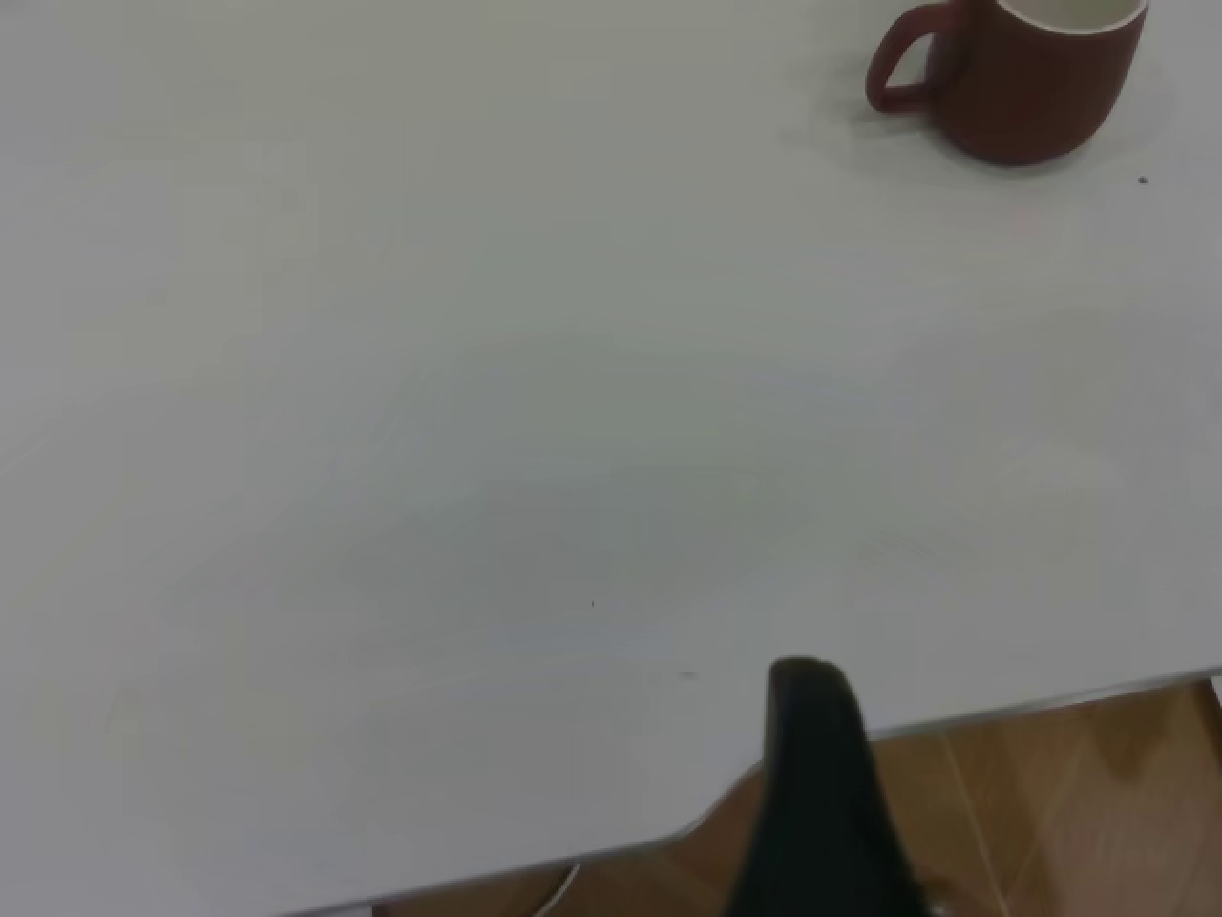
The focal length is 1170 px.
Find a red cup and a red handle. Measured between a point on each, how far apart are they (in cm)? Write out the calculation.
Red cup: pixel (1024, 75), depth ≈ 54.1 cm
Red handle: pixel (913, 94), depth ≈ 59.8 cm
Difference across the image ≈ 3.8 cm
Depth difference = 59.8 − 54.1 = 5.7 cm
Total distance = √(difference across the image² + depth difference²) = √(3.8² + 5.7²) = 6.9 cm
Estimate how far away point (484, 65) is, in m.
0.62
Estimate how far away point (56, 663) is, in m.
0.48
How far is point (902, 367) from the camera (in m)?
0.54
